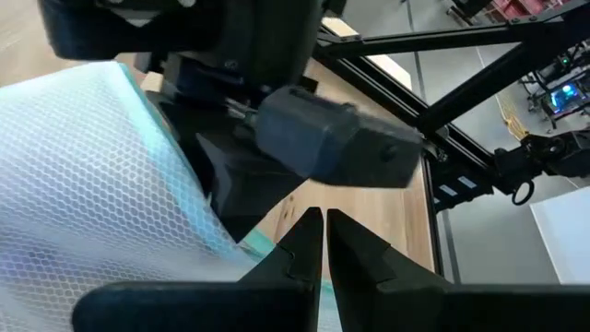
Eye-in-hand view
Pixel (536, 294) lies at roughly 3.5 cm from the camera.
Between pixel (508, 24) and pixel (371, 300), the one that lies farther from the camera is pixel (508, 24).
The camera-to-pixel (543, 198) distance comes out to 303.6 cm.
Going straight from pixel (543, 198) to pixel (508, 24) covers 349.5 cm.
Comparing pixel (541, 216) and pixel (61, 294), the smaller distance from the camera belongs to pixel (61, 294).
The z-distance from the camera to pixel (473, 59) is 360.6 cm.
